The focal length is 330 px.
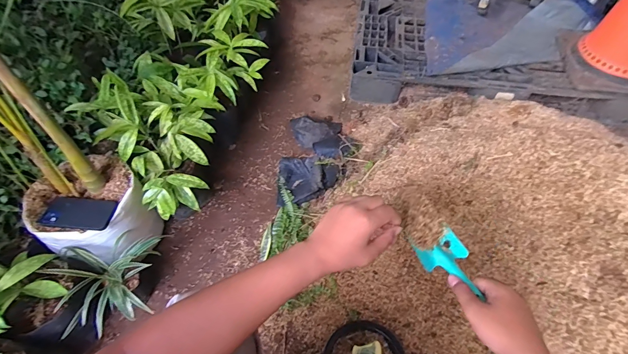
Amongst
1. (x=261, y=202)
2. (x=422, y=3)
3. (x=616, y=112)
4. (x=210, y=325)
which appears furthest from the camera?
(x=422, y=3)

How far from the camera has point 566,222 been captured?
28.51 inches

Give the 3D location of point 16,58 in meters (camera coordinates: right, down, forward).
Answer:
(-0.837, -0.333, 0.931)

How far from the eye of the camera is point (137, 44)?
1120mm

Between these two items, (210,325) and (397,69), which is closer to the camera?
(210,325)

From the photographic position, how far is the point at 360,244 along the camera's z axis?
1.427 feet

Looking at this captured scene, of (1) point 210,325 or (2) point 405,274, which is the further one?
(2) point 405,274

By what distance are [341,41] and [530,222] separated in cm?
108.5

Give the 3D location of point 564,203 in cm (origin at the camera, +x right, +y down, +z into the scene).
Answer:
(55.0, 5.8, 72.8)

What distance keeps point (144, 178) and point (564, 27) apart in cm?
158.8

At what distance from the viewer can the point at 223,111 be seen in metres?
0.986

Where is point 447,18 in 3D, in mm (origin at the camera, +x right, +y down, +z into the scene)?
(549, -652, 1367)

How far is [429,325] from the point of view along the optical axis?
79.2 cm

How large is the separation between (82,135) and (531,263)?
120.5 cm

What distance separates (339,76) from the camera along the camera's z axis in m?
1.358

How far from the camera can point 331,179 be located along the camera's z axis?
3.285 feet

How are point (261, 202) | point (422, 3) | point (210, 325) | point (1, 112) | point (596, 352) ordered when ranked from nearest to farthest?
1. point (210, 325)
2. point (1, 112)
3. point (596, 352)
4. point (261, 202)
5. point (422, 3)

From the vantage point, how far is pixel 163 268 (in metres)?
0.874

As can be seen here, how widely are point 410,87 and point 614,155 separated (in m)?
0.684

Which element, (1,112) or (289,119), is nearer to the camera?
(1,112)

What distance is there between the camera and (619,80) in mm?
1128

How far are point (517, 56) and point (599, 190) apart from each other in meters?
0.685

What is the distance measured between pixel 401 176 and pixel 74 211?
778mm
